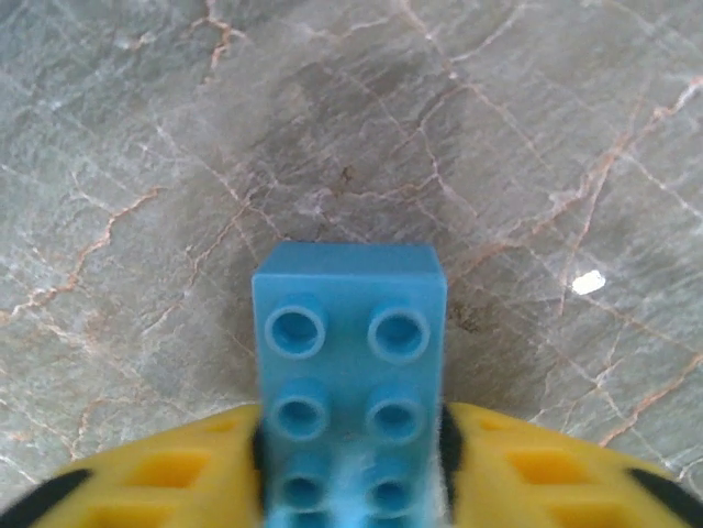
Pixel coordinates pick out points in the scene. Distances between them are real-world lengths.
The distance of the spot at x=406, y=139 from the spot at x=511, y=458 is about 5.8 cm.
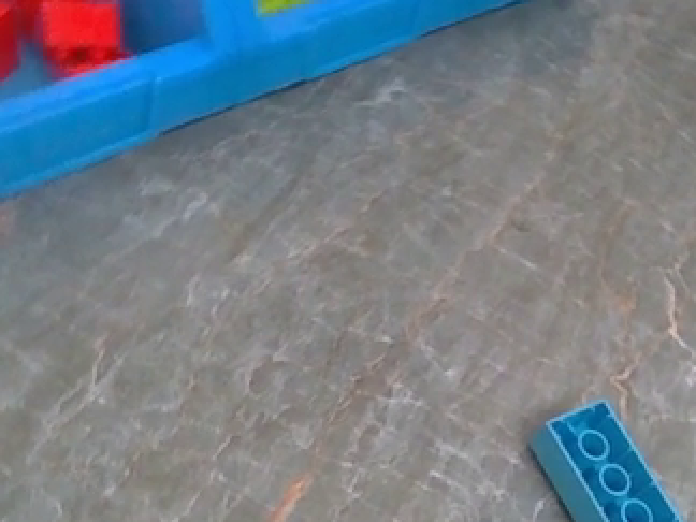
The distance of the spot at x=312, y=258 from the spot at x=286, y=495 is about 11.2 cm.
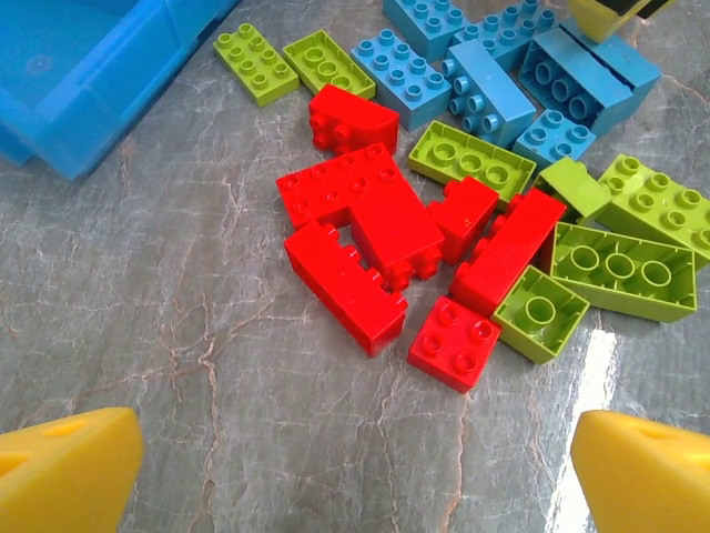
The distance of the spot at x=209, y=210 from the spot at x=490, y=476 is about 19.9 cm.
